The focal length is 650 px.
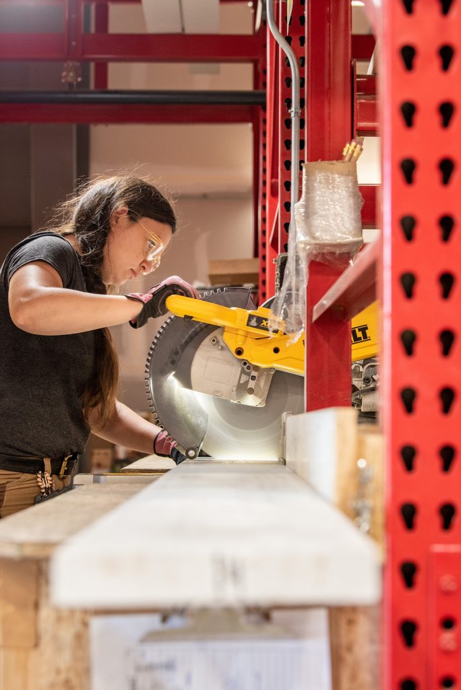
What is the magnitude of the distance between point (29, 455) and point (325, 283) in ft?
3.51

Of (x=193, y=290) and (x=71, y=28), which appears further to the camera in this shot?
(x=71, y=28)

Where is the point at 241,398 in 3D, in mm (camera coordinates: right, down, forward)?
(33, 159, 1918)

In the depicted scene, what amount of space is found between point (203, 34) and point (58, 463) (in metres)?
2.93

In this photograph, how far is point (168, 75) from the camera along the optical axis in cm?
601

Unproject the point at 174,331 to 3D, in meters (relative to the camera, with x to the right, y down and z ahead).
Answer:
(-0.17, -0.04, 1.99)

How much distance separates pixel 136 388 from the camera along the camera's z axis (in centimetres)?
534

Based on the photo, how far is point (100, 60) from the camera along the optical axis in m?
3.99

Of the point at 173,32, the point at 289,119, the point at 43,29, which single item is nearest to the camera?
the point at 289,119

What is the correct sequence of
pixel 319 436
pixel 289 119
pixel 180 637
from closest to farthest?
pixel 180 637 → pixel 319 436 → pixel 289 119

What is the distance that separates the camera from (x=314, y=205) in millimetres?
1334

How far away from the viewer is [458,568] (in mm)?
722

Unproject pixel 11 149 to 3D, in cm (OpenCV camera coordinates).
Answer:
(-194, -173, 571)

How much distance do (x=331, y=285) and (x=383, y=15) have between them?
688 millimetres

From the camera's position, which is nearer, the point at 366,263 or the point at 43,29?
the point at 366,263

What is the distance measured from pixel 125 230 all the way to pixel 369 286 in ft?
4.33

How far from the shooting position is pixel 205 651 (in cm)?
78

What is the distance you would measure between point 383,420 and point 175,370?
1270 mm

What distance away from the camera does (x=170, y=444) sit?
2402 millimetres

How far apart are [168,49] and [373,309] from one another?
104 inches

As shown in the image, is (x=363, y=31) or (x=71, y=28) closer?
(x=71, y=28)

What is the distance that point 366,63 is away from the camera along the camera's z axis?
434cm

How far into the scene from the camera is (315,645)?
794 mm
